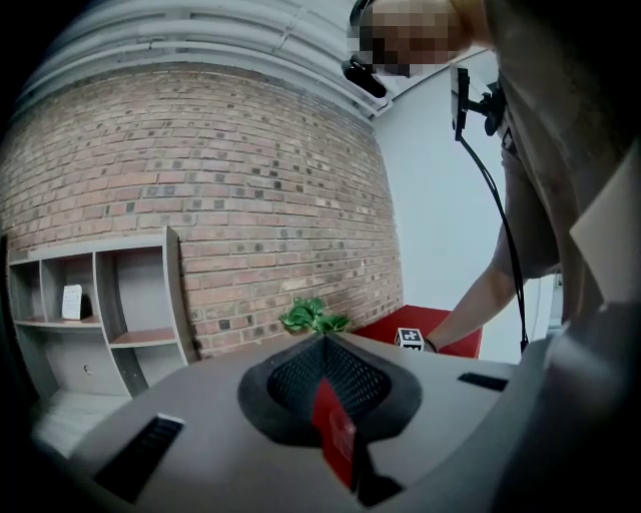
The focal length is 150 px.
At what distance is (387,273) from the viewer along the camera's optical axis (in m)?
1.108

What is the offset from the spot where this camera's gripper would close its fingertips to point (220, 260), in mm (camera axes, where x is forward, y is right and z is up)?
(409, -385, 45)

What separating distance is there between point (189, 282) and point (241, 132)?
0.724 meters

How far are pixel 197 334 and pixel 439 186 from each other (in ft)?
5.532

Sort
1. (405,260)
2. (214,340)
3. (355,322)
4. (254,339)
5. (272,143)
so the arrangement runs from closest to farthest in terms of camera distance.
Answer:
(214,340), (254,339), (272,143), (355,322), (405,260)

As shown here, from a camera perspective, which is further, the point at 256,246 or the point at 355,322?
the point at 355,322

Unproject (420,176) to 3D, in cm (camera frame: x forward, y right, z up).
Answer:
(103.5, 84.3, 67.8)

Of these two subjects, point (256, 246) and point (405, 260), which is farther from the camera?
point (405, 260)

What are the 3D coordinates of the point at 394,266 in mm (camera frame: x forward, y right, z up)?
(1180, 623, -69)

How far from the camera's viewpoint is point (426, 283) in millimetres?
1065

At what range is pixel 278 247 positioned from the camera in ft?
2.145

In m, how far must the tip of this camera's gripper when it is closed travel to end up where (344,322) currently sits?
0.542

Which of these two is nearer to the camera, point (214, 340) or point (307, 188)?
point (214, 340)

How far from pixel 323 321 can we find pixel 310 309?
2.81 inches

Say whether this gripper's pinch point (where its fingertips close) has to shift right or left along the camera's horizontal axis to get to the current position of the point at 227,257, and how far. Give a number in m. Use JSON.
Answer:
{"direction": "left", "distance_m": 0.363}

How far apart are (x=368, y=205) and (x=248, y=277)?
3.004 feet

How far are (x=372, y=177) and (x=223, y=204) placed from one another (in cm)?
110.1

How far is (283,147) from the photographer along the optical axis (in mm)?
696

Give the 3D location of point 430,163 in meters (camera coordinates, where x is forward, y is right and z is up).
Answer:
(0.947, 0.902, 0.766)

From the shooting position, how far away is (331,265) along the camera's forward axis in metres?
0.808

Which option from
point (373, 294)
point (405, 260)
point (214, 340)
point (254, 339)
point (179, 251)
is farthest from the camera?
point (405, 260)

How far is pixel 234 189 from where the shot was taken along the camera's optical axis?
559mm

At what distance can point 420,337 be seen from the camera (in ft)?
1.125

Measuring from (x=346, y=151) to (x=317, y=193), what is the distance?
1.662 feet

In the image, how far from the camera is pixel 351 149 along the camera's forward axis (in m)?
1.009

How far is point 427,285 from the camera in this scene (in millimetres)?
1056

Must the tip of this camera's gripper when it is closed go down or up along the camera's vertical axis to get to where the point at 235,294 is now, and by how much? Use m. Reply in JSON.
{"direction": "down", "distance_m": 0.089}
